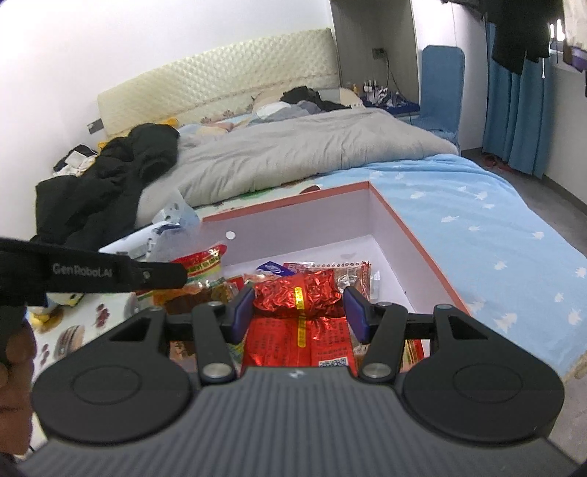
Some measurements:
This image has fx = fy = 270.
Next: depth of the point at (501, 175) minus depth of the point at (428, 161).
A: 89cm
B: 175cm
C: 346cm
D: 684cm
A
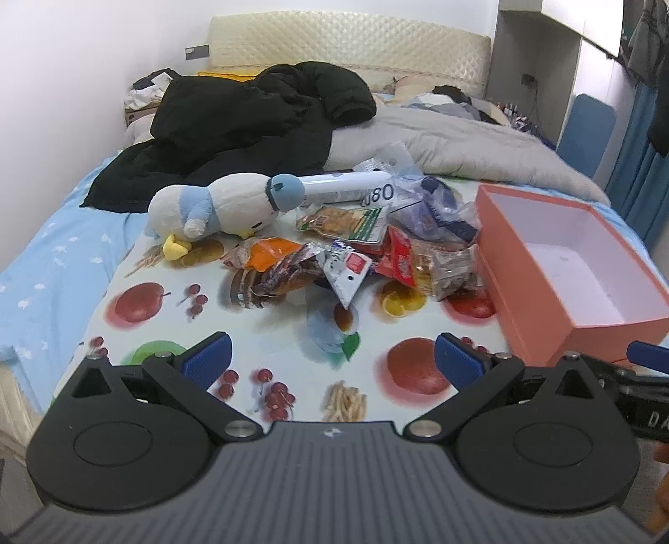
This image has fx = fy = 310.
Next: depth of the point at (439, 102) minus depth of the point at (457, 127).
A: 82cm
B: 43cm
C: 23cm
C
